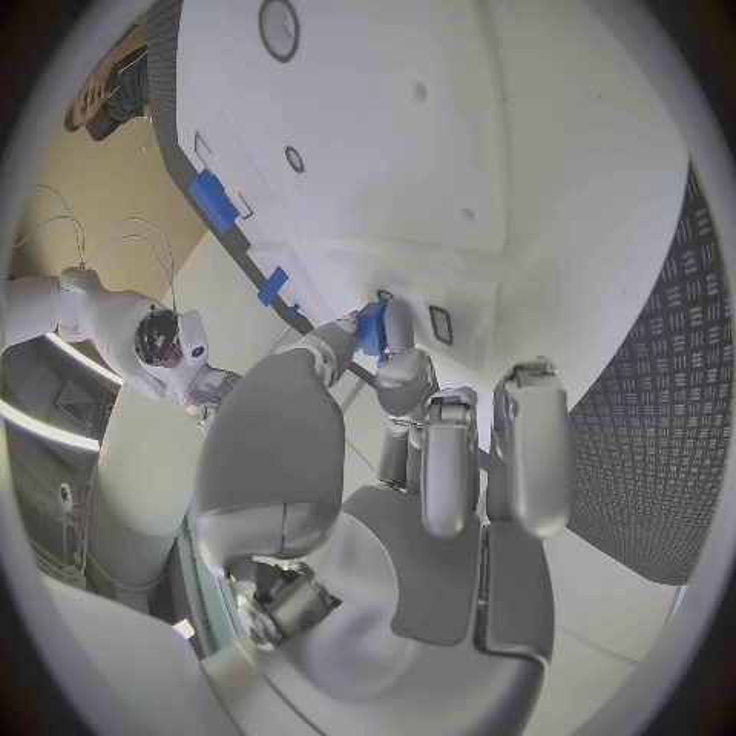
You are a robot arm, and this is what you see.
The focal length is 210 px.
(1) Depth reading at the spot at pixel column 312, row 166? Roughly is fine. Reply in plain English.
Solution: Close to 7 cm.
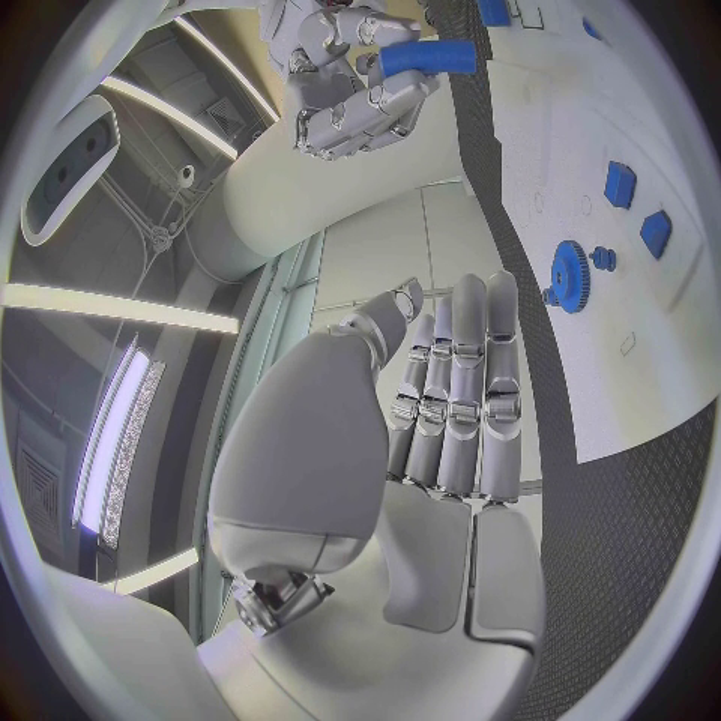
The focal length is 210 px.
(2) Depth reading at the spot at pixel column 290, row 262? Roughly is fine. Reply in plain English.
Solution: Close to 170 cm.
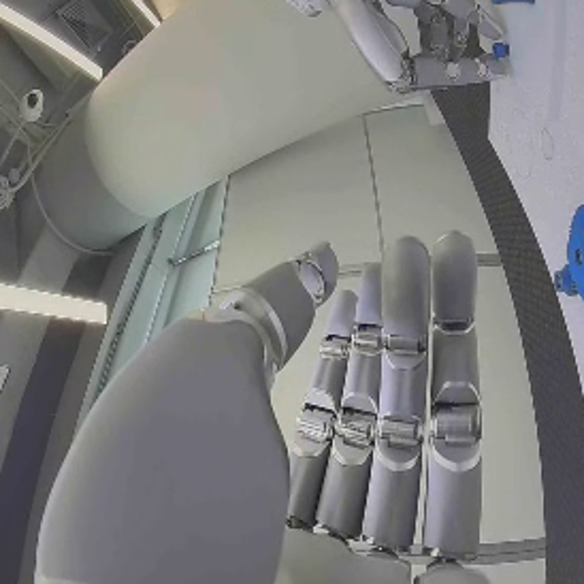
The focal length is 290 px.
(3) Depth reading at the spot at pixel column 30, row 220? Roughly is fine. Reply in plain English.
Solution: Close to 127 cm.
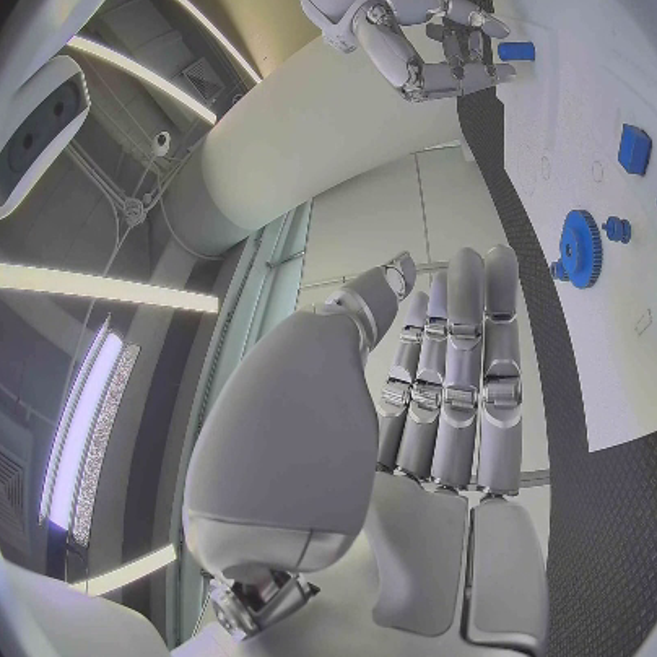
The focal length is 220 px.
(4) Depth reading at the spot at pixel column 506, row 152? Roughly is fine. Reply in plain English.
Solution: Close to 25 cm.
